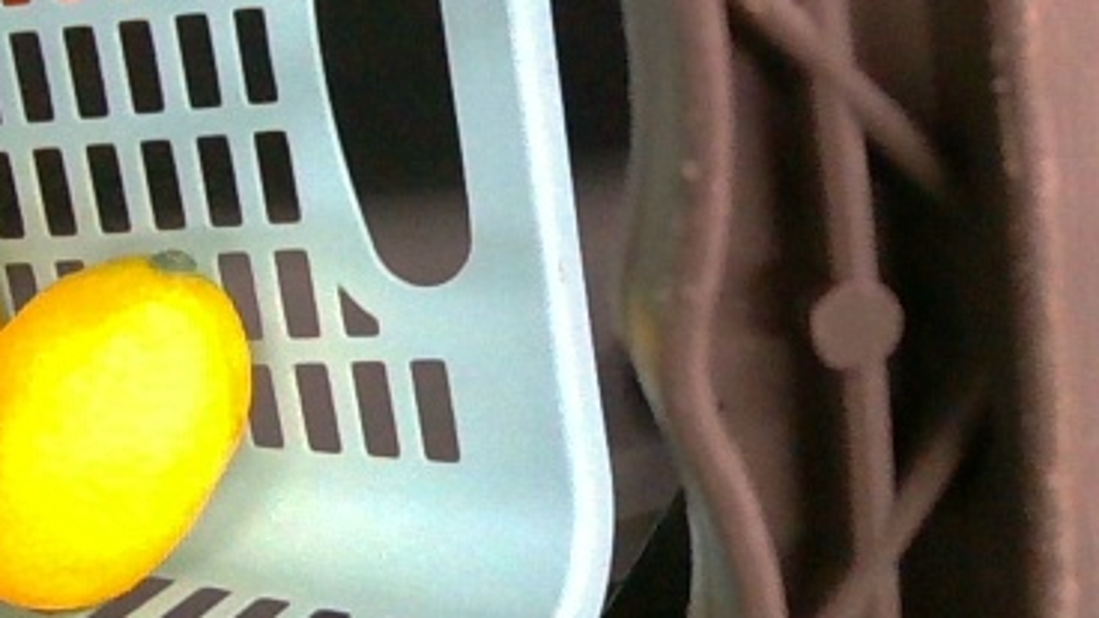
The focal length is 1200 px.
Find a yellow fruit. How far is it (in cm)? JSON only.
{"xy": [106, 404], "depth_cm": 24.7}
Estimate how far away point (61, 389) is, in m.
0.244
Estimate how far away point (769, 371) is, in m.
0.071
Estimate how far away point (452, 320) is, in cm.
25.2
